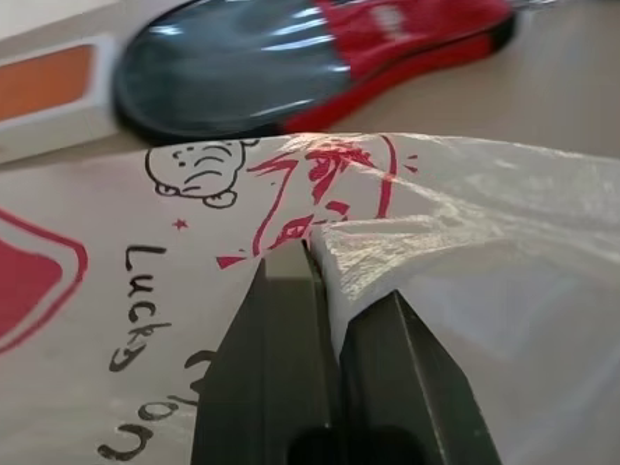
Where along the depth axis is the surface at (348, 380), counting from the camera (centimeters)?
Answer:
From the viewpoint of this photo, the surface at (348, 380) is 6.7 centimeters away.
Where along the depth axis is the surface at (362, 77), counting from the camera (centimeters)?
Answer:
From the viewpoint of this photo, the surface at (362, 77) is 35.2 centimeters away.
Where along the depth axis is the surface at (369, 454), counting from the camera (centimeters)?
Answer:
From the viewpoint of this photo, the surface at (369, 454) is 6.3 centimeters away.
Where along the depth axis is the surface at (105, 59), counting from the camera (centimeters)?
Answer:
From the viewpoint of this photo, the surface at (105, 59) is 38.1 centimeters away.
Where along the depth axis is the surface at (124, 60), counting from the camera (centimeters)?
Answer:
From the viewpoint of this photo, the surface at (124, 60) is 38.2 centimeters away.
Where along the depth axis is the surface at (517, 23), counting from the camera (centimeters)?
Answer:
From the viewpoint of this photo, the surface at (517, 23) is 38.1 centimeters away.
